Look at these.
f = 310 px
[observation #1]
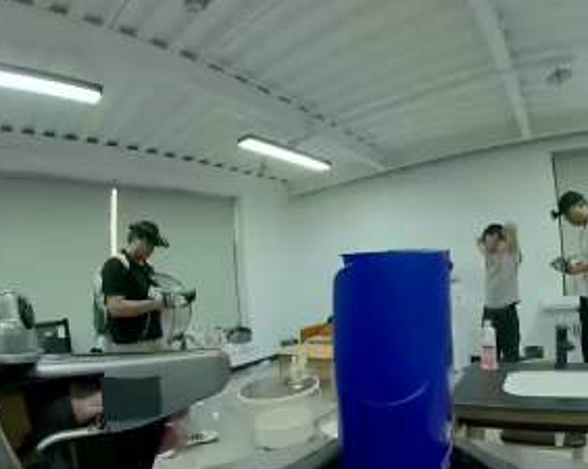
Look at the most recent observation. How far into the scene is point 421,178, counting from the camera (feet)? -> 12.5 feet.
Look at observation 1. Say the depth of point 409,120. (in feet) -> 10.2 feet.
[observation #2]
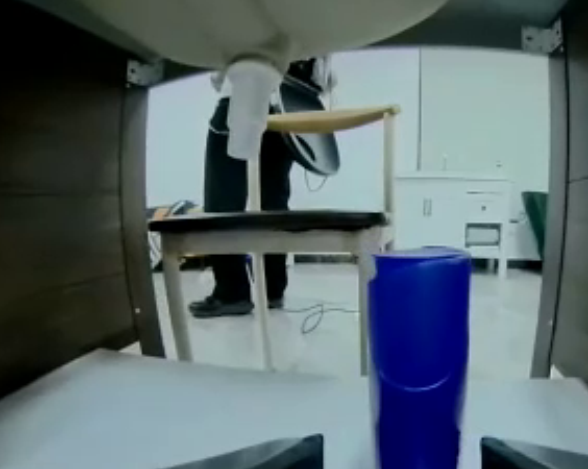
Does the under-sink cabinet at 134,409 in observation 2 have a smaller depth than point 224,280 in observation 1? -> Yes.
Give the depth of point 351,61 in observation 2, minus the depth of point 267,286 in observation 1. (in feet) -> -6.8 feet.
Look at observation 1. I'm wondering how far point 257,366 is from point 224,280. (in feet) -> 4.3 feet.
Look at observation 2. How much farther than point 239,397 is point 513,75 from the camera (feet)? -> 6.4 feet.
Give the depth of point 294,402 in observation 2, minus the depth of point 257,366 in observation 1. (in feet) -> -13.0 feet.
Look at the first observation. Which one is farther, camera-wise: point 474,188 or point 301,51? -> Point 474,188.
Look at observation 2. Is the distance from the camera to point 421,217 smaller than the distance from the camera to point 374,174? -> Yes.
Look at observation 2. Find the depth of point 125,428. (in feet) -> 0.9 feet.
